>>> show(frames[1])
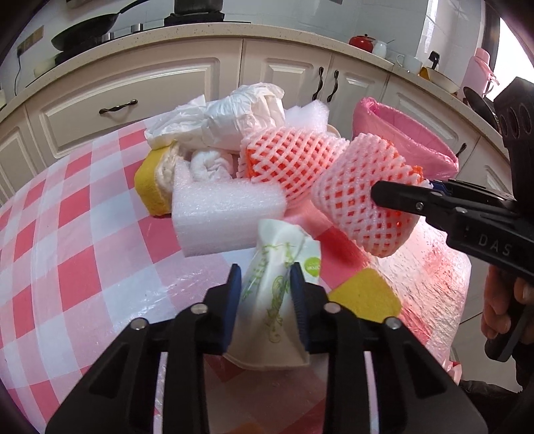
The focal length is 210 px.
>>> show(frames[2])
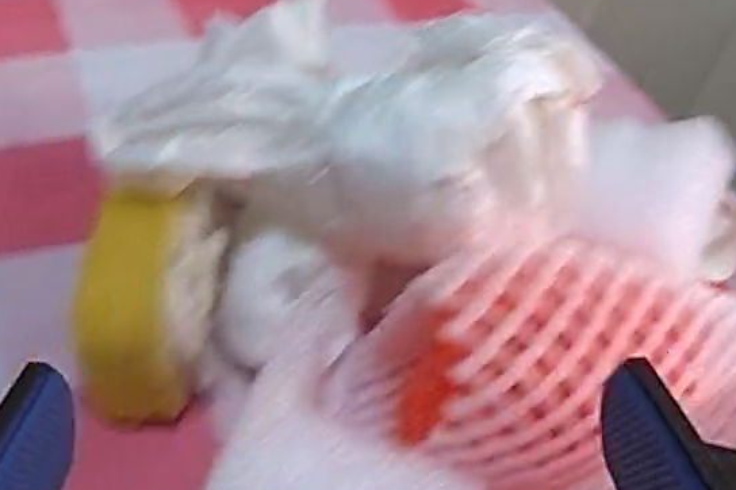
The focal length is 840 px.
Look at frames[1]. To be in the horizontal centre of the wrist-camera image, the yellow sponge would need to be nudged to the right.
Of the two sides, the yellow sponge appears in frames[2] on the left.
